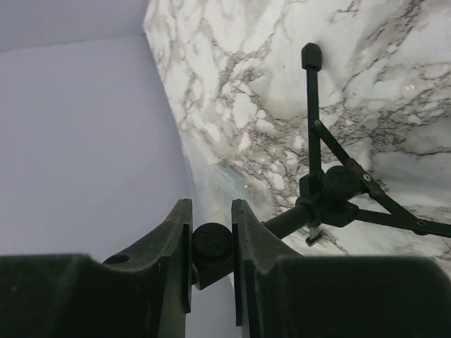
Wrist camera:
black knob (x, y)	(x=213, y=243)
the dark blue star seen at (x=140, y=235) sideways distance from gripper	not in view
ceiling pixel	not in view
